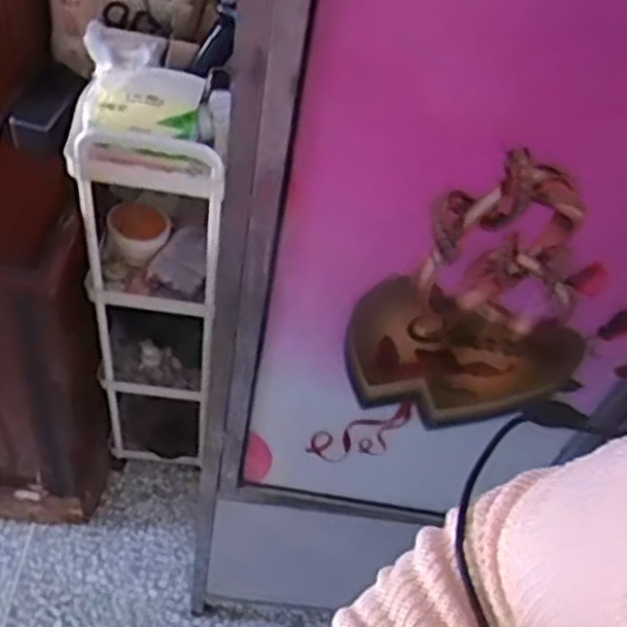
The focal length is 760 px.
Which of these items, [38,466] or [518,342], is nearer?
[518,342]

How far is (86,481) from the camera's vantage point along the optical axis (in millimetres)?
1441

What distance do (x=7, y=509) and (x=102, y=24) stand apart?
91.3 cm

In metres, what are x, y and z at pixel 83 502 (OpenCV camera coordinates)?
(-0.437, 0.361, 1.450)

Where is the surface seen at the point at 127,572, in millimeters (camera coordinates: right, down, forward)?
(-351, 489, 1430)

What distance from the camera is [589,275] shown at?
63.3cm

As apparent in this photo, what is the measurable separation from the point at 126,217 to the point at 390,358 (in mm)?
579

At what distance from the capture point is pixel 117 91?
0.952m

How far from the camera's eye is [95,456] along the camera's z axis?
1.443 metres

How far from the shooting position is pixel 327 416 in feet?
2.818

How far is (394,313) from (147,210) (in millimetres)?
611

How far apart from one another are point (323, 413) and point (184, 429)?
705 mm

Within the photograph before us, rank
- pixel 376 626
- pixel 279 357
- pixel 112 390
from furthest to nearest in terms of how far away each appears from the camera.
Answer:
pixel 112 390 > pixel 279 357 > pixel 376 626

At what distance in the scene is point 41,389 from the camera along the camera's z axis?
1.279m

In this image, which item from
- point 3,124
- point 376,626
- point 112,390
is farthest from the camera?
point 112,390

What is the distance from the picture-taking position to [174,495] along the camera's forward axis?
152.5cm

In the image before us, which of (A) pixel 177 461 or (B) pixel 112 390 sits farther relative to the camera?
(A) pixel 177 461

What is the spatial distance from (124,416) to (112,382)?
0.526ft

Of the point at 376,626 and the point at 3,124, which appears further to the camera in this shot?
the point at 3,124

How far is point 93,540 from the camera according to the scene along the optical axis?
1.460m

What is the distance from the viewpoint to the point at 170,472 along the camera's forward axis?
1535 mm

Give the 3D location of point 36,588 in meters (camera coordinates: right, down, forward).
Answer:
(-0.506, 0.503, 1.389)

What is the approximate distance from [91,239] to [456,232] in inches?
23.38
